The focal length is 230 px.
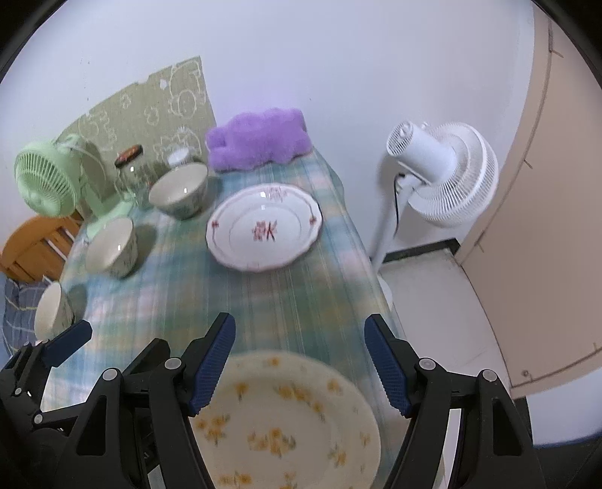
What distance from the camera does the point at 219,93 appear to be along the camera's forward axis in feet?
1.305

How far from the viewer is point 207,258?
0.344 m

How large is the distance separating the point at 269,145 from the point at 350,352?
412 mm

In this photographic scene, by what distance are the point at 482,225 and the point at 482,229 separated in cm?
1.7

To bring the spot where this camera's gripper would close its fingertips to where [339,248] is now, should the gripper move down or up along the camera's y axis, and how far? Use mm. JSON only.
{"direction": "up", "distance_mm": 49}

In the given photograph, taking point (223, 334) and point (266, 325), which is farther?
point (266, 325)

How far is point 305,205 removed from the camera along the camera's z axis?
356 mm

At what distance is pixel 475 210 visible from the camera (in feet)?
1.295

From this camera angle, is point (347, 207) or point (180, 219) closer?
point (180, 219)

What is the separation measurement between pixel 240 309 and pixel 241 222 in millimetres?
149

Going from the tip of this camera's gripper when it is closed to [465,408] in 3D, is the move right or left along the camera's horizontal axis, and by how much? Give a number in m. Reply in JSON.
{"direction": "right", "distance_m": 0.063}

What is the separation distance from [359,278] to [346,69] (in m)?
0.473

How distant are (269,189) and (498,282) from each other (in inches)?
43.32

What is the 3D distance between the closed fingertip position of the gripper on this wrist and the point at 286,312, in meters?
0.159

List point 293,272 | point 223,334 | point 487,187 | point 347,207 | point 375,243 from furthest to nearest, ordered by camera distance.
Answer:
point 375,243
point 347,207
point 487,187
point 293,272
point 223,334

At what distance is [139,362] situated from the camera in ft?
0.300

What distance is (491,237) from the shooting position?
806 millimetres

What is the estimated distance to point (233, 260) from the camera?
30.6 centimetres

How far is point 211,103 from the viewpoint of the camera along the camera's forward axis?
0.412 meters

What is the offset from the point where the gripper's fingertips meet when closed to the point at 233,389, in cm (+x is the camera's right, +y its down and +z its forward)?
(-6.8, 9.8, 7.3)

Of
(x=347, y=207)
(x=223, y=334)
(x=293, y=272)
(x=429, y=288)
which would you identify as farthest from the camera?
(x=429, y=288)

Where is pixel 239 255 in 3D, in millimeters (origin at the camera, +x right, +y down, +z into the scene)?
(-87, -2, 330)

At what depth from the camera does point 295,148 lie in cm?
45.6

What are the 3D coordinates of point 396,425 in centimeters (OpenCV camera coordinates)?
(10.6, 18.4, 18.9)

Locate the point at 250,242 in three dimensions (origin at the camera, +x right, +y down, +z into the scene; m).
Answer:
(-0.074, -0.022, 0.351)

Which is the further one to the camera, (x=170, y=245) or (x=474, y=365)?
(x=474, y=365)

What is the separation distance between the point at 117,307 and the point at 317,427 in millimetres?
360
